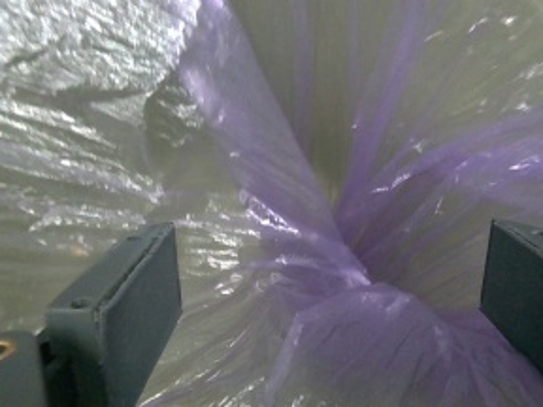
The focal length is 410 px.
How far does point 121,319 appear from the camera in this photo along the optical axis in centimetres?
6.9

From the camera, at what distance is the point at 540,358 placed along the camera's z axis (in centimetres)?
7.3

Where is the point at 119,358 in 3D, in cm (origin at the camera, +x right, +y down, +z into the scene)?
(-2.5, 2.6, 6.8)

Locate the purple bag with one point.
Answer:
(340, 268)

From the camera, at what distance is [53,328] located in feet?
0.21

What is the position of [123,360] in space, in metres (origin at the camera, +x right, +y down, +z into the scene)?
(-0.025, 0.026, 0.070)

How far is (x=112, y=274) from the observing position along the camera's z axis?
0.239 feet

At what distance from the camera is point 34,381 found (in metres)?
0.05

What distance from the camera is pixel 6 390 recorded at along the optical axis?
53 millimetres

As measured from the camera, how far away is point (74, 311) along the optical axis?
0.06 metres

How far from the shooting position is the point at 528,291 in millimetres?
77
